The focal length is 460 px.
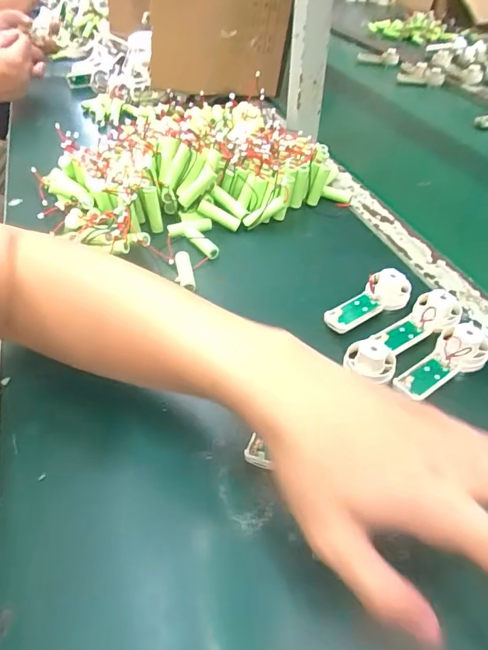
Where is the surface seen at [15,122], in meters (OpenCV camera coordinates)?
(-0.454, -0.401, 0.912)

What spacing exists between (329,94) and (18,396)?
1.099 meters

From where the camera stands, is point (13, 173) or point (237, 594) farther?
point (13, 173)

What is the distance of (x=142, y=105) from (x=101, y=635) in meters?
0.765

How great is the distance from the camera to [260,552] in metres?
0.277

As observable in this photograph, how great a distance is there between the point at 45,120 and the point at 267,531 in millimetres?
892

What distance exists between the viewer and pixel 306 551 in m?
0.275

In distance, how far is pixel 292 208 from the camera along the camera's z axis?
21.84 inches

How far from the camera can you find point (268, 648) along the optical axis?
24.9 cm

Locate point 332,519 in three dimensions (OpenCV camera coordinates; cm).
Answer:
(4.1, 8.9, 20.9)

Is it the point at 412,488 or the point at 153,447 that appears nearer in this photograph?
the point at 412,488

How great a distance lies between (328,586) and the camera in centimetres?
26.2

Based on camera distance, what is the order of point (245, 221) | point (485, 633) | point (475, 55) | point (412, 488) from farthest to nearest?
1. point (475, 55)
2. point (245, 221)
3. point (485, 633)
4. point (412, 488)

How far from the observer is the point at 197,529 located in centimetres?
28.5

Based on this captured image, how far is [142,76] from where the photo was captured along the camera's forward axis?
2.654 ft

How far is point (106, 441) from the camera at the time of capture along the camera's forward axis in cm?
33.3

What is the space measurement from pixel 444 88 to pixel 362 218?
0.647m

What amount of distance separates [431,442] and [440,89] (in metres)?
1.005

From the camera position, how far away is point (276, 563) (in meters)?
0.273

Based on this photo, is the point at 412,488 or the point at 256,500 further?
the point at 256,500

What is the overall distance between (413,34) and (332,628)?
1545mm

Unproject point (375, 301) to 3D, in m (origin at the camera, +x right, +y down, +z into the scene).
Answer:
(0.120, -0.021, 0.416)

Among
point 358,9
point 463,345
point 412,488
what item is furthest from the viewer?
point 358,9
